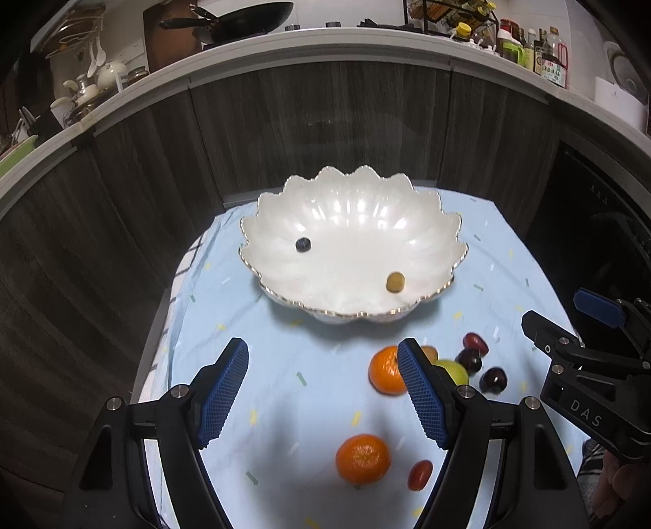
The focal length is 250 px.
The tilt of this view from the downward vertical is 44°.
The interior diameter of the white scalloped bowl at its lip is 0.27 metres.
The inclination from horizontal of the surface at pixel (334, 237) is 1°.
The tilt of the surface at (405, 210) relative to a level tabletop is 52°.
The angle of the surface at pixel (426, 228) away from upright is 37°.
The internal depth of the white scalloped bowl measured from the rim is 0.06 metres.
